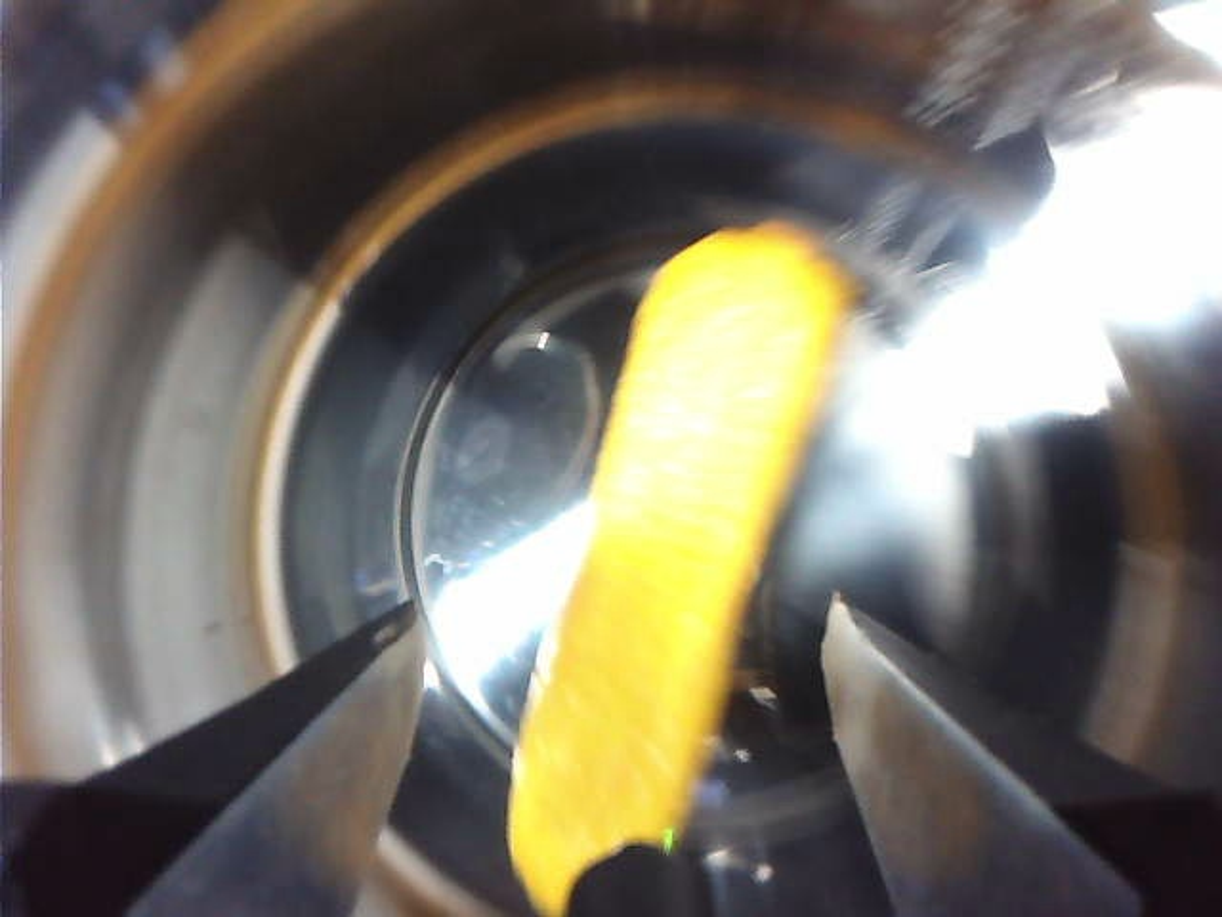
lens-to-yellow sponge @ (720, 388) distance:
150mm
